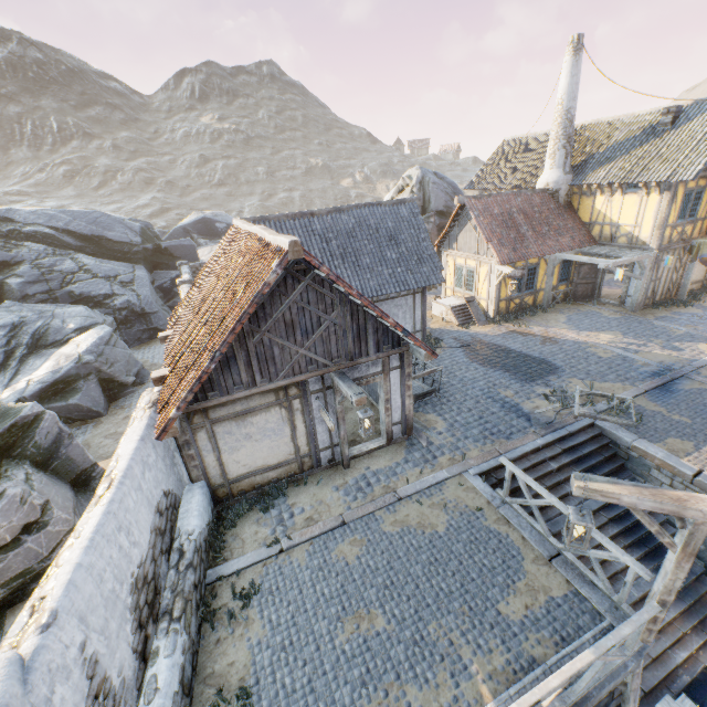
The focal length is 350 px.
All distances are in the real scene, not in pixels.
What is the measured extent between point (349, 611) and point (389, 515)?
85.0 inches

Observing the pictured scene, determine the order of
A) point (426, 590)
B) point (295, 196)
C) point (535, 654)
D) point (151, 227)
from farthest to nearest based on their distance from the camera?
point (295, 196) > point (151, 227) > point (426, 590) > point (535, 654)

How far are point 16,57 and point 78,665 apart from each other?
111 meters

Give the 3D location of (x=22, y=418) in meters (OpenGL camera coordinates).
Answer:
(-7.82, -1.53, -8.35)

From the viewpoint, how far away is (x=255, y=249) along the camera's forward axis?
8055 millimetres

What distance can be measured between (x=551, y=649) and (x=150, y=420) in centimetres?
804

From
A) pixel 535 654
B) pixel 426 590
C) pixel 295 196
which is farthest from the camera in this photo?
pixel 295 196

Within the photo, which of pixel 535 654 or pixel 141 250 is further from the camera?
pixel 141 250

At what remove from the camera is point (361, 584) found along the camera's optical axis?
6711 millimetres

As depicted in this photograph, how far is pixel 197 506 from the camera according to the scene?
7.50 meters

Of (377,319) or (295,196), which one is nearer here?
(377,319)

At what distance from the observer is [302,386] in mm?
8281

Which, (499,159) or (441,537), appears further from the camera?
(499,159)

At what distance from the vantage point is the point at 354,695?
17.3 feet

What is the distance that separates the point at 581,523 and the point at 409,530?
12.4 ft

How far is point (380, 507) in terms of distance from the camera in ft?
26.9

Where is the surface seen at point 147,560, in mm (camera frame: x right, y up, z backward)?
(-3406, -3424, -5844)

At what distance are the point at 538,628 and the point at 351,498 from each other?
4246mm

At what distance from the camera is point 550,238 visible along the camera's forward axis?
17.8m

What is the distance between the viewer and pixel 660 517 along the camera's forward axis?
30.3 feet

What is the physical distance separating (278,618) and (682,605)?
9.20m

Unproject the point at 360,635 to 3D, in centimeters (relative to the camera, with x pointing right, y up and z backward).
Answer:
(12, -476, -596)

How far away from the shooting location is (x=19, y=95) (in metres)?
68.2
